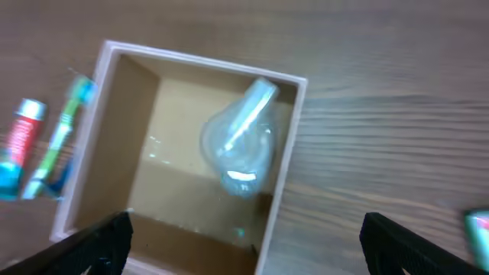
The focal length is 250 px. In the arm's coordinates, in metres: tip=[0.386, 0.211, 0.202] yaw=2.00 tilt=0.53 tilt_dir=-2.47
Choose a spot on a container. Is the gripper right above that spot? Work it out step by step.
Container: at (143, 172)
Spot straight below the gripper: (261, 189)
Offset right in the picture ≈ -0.162 m
Offset up in the picture ≈ 0.006 m
Picture right, in the arm's axes = (cos(yaw), sin(yaw)) = (cos(2.00), sin(2.00)) = (-0.416, 0.909)
Picture up, in the arm's axes = (-sin(yaw), cos(yaw)) = (-0.909, -0.416)
Move = offset right * picture right + offset up * picture up = -0.162 * (-0.416, 0.909) + 0.006 * (-0.909, -0.416) = (0.062, -0.150) m
New position = tip + move = (0.386, 0.211) + (0.062, -0.150) = (0.448, 0.061) m
Distance to move = sqrt(0.062^2 + (-0.150)^2) = 0.162 m
Lined up (within 0.02 m)? 0.162 >= 0.02, so no
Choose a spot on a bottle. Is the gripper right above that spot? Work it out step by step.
Bottle: at (238, 133)
Spot straight below the gripper: (261, 189)
Offset right in the picture ≈ -0.008 m
Offset up in the picture ≈ 0.040 m
Picture right, in the arm's axes = (cos(yaw), sin(yaw)) = (cos(2.00), sin(2.00)) = (-0.416, 0.909)
Picture up, in the arm's axes = (-sin(yaw), cos(yaw)) = (-0.909, -0.416)
Move = offset right * picture right + offset up * picture up = -0.008 * (-0.416, 0.909) + 0.040 * (-0.909, -0.416) = (-0.033, -0.024) m
New position = tip + move = (0.386, 0.211) + (-0.033, -0.024) = (0.353, 0.187) m
Distance to move = sqrt((-0.033)^2 + (-0.024)^2) = 0.041 m
Lined up (within 0.02 m)? 0.041 >= 0.02, so no
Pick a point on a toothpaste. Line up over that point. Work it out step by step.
Toothpaste: at (23, 134)
Spot straight below the gripper: (261, 189)
Offset right in the picture ≈ -0.338 m
Offset up in the picture ≈ 0.056 m
Picture right, in the arm's axes = (cos(yaw), sin(yaw)) = (cos(2.00), sin(2.00)) = (-0.416, 0.909)
Picture up, in the arm's axes = (-sin(yaw), cos(yaw)) = (-0.909, -0.416)
Move = offset right * picture right + offset up * picture up = -0.338 * (-0.416, 0.909) + 0.056 * (-0.909, -0.416) = (0.090, -0.331) m
New position = tip + move = (0.386, 0.211) + (0.090, -0.331) = (0.476, -0.120) m
Distance to move = sqrt(0.090^2 + (-0.331)^2) = 0.343 m
Lined up before the move (within 0.02 m)? 0.343 >= 0.02, so no
